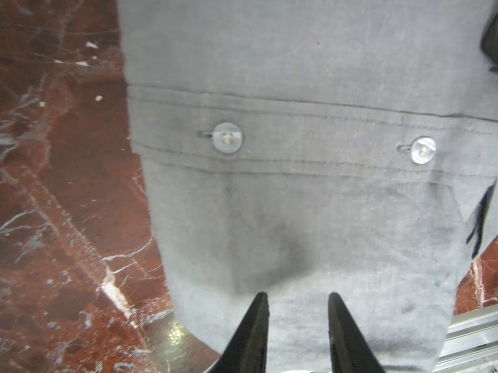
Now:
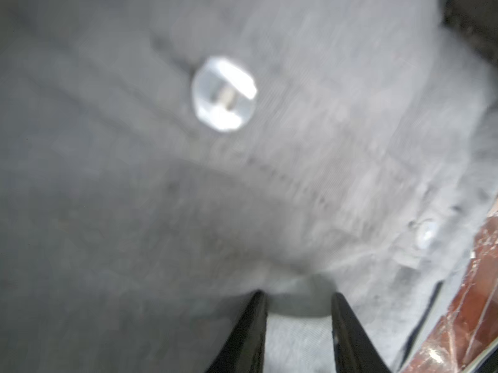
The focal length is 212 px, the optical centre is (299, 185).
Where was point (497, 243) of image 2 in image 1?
out of view
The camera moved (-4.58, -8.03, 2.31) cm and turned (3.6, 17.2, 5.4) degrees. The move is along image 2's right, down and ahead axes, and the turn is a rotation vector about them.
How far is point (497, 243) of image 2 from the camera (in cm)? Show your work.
In image 1: out of view, so can't triangulate
Depth by eye ≈ 20.4 cm
